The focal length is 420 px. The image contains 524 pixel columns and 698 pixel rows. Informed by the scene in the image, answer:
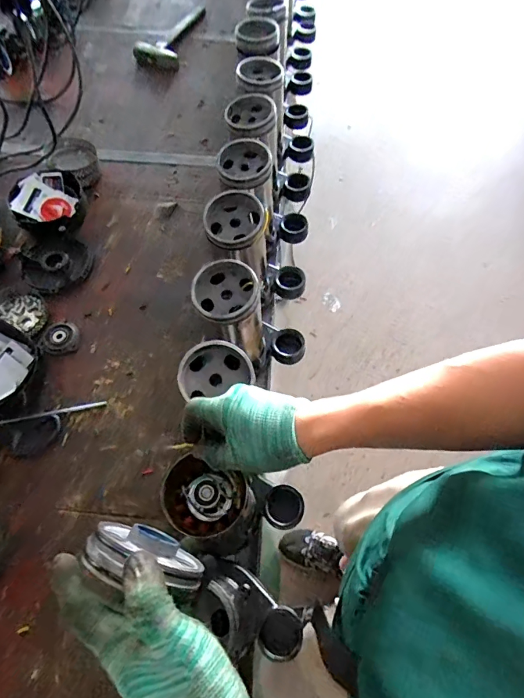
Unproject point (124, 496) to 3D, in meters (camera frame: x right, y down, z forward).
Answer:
(-0.201, 0.216, 0.608)

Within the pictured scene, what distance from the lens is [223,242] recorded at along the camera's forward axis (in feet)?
1.967

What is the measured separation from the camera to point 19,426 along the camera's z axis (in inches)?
25.38

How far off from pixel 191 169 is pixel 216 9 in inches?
25.89

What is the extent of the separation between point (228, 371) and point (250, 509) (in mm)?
201

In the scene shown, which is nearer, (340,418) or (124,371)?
(340,418)

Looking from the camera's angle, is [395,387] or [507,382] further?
[395,387]

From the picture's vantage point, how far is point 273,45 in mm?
824

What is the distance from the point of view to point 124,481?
24.42 inches

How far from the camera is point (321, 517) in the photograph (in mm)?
1335

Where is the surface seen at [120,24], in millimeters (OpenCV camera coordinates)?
(-370, -850, 1096)

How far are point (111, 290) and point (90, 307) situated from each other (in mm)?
49

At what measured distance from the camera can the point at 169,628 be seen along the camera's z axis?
10.05 inches

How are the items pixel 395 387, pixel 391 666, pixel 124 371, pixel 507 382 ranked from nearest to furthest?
pixel 391 666 < pixel 507 382 < pixel 395 387 < pixel 124 371

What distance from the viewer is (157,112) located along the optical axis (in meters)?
1.006

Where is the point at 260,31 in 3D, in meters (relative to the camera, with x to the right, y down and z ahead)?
(-0.003, -0.662, 0.871)

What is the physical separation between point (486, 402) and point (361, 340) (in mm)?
1269

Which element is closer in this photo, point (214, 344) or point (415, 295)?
point (214, 344)

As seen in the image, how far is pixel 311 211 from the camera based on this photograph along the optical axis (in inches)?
73.30

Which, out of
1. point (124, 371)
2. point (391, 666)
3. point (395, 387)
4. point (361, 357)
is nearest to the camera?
point (391, 666)

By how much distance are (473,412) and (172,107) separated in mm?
983

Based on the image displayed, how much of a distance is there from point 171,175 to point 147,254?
223 millimetres

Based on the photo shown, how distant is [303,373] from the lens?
1.513 metres
